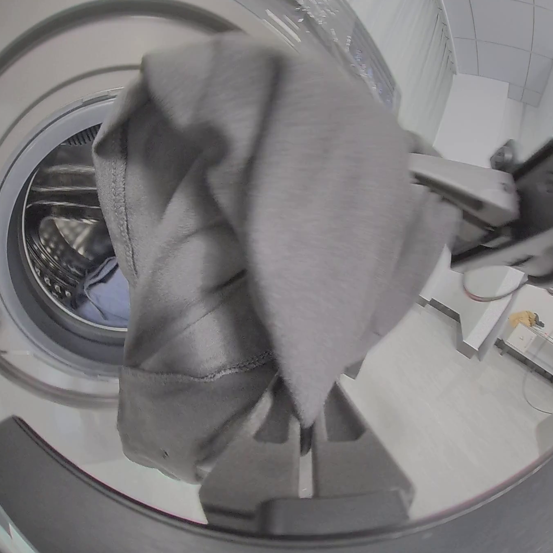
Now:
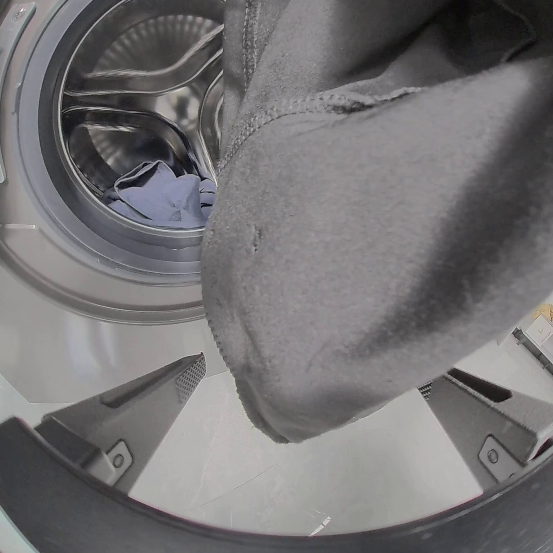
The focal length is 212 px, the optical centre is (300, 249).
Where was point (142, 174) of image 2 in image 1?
[106, 274]
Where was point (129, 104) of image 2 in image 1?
[89, 198]
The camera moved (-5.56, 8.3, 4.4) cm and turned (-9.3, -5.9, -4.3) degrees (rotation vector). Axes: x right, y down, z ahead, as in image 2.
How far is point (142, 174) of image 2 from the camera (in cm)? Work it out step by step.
Same point in image 1: (106, 274)
Lens distortion: too large to triangulate
Depth by eye ≈ 28.2 cm
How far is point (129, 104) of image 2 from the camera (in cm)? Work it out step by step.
Same point in image 1: (89, 198)
Lens distortion: too large to triangulate
Depth by eye ≈ 26.2 cm
